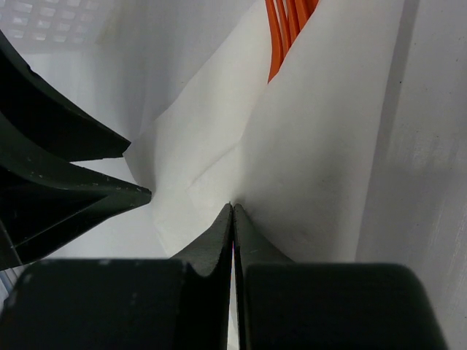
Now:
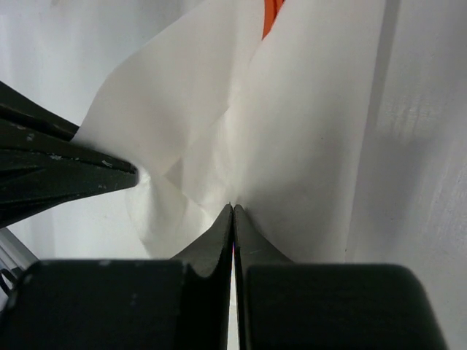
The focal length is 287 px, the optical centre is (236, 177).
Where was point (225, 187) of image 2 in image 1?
hidden
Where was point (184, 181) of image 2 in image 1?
hidden
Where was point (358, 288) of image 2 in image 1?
on the gripper
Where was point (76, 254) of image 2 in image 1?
hidden
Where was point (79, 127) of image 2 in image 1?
moved
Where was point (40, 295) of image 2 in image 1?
on the gripper
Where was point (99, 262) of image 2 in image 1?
on the gripper
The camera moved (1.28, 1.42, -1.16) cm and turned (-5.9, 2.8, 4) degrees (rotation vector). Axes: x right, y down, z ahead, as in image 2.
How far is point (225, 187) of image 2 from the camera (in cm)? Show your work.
Same point in image 1: hidden, so can't triangulate
Depth ≈ 15.6 cm
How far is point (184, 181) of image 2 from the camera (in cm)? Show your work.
Same point in image 1: hidden, so can't triangulate
Depth ≈ 17.4 cm
